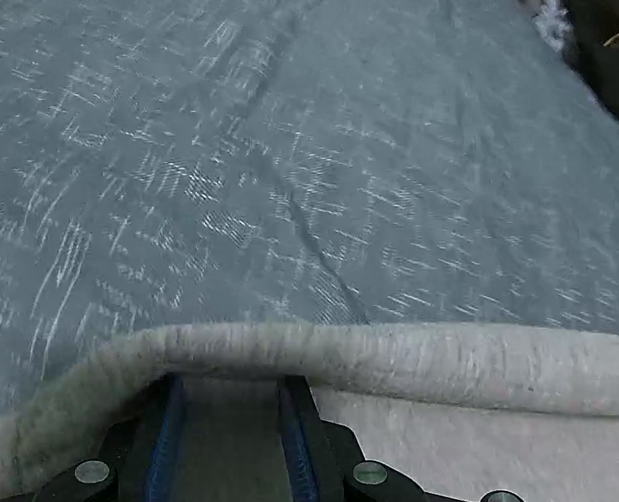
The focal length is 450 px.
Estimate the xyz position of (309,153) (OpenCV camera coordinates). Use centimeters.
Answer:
(0.1, -4.0, 18.4)

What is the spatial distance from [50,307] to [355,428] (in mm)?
99

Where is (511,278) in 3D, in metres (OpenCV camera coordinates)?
(0.092, 0.011, 0.190)

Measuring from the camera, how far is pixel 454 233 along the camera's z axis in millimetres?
190

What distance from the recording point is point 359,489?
0.243ft

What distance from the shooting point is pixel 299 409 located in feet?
0.333

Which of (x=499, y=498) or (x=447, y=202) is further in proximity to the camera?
(x=447, y=202)

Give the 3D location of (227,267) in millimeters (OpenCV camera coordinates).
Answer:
(-27, 5, 148)

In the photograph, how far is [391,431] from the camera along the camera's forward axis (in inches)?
5.09

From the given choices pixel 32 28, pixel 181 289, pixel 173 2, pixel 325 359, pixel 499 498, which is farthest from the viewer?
pixel 173 2

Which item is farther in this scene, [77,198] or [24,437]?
[77,198]

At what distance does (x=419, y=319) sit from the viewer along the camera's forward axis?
163mm

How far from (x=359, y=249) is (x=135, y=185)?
3.33 inches

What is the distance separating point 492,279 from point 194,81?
0.155 meters

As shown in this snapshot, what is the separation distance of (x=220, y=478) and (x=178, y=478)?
12 millimetres

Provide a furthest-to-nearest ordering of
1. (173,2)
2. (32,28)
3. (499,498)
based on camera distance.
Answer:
(173,2)
(32,28)
(499,498)

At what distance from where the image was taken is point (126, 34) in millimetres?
190

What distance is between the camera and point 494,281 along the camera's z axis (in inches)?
7.28

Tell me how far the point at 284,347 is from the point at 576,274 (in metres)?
0.176

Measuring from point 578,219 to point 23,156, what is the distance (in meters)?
0.279

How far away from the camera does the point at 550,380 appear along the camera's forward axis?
0.135 m

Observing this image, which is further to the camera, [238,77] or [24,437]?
[238,77]

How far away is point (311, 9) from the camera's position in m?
0.246
